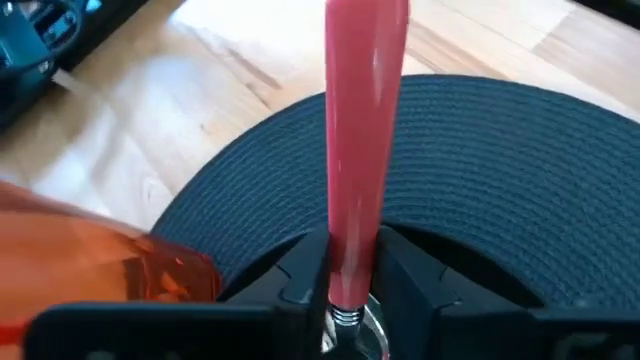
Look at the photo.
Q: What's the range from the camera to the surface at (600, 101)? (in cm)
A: 17.7 cm.
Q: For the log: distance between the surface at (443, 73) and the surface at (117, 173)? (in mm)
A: 242 mm.
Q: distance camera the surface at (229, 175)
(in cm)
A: 21.4 cm.
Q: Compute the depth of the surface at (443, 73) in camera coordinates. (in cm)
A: 20.3 cm.
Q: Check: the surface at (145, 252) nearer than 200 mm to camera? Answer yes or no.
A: Yes.
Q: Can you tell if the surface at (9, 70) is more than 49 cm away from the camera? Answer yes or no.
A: No.
